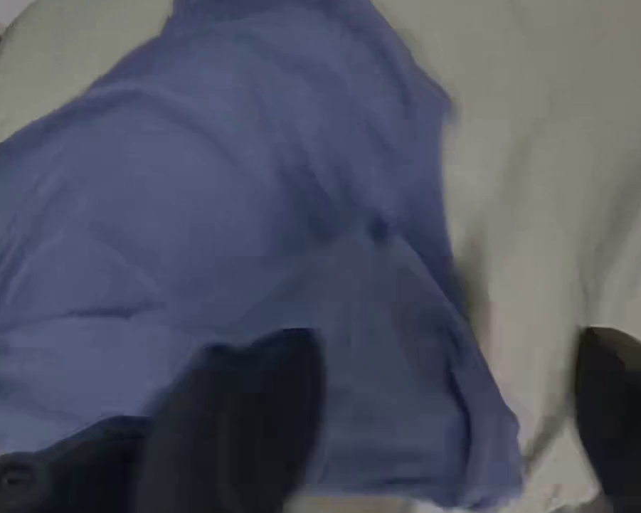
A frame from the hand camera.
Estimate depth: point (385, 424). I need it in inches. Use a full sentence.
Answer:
The z-distance from the camera to point (385, 424) is 7 inches.
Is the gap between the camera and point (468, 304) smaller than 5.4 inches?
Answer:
No
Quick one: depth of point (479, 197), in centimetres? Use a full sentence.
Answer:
The range from the camera to point (479, 197) is 20 centimetres.
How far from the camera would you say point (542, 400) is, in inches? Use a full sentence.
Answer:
From where the picture was taken, point (542, 400) is about 6 inches away.
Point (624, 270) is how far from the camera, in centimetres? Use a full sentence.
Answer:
Measured from the camera, point (624, 270) is 15 centimetres away.
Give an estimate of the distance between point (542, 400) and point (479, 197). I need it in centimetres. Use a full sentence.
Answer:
As the crow flies, point (542, 400) to point (479, 197) is 11 centimetres.
